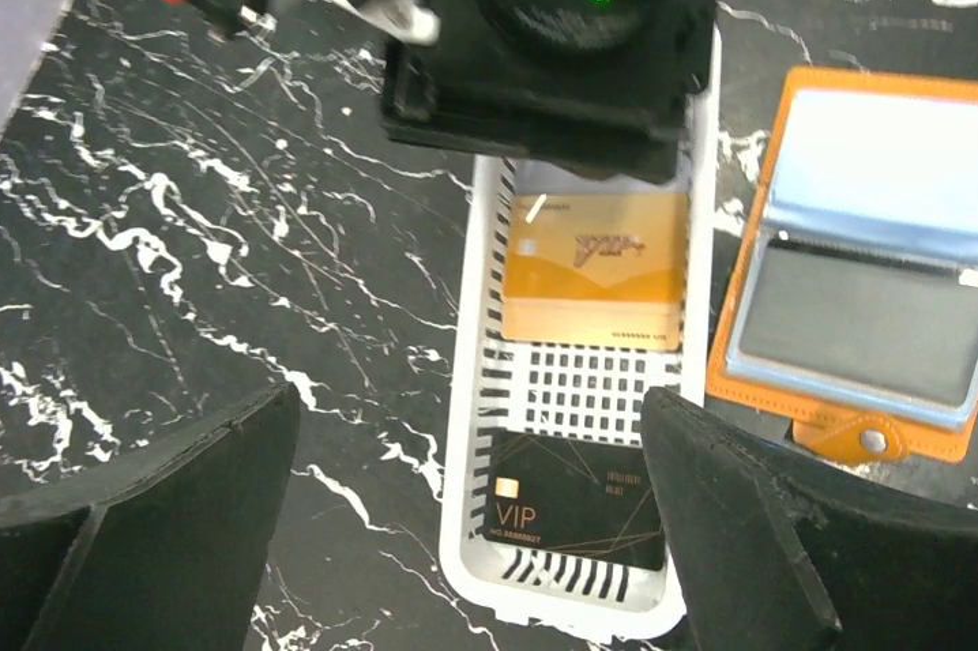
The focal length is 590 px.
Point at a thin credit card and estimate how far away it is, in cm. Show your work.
Location: (572, 507)
Opposite edges: (570, 555), (586, 441)
Size in the image = sqrt((586 - 570)^2 + (555 - 441)^2) = 115 px
Actual size ≈ 5.3 cm
Distance = focal length * actual size / size in the image = 590 * 5.3 / 115 = 27.2 cm
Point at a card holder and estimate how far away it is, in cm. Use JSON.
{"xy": [861, 320], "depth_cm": 24.7}
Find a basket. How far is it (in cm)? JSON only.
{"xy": [564, 391], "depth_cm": 29.3}
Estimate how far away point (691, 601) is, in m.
0.116
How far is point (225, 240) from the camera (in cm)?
38.0
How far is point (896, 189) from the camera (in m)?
0.250
